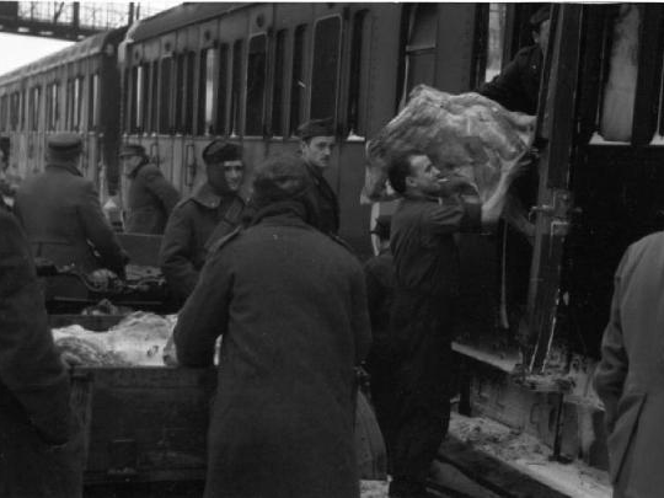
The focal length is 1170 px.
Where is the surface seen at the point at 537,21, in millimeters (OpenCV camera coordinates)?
(1012, -1118, 5754)

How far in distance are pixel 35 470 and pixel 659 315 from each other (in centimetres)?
177

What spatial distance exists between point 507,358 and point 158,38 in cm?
897

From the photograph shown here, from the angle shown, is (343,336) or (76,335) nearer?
(343,336)

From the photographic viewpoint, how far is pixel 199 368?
412cm

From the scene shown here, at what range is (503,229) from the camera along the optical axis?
20.7 feet

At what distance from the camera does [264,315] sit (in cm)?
365

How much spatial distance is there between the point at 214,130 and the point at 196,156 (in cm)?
85

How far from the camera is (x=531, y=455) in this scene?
19.7 feet

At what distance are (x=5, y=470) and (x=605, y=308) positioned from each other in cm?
343

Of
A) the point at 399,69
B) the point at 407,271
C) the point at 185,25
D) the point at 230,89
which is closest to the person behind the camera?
the point at 407,271

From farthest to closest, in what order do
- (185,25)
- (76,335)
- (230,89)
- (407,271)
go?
(185,25) > (230,89) > (407,271) > (76,335)

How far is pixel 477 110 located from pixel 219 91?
5.59m

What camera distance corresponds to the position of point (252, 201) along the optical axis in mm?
3853

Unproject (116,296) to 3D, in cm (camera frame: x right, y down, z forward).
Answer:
(-120, 27, 653)

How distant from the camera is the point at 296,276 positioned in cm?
367

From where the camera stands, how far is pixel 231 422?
3.67 meters

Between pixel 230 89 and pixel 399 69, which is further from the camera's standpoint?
pixel 230 89

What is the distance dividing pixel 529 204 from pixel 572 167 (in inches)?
20.3

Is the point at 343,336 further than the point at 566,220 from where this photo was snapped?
No

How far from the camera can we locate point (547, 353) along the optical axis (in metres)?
5.60

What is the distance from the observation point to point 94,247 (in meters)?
6.85

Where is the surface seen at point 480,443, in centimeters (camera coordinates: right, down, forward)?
(79, 104, 628)
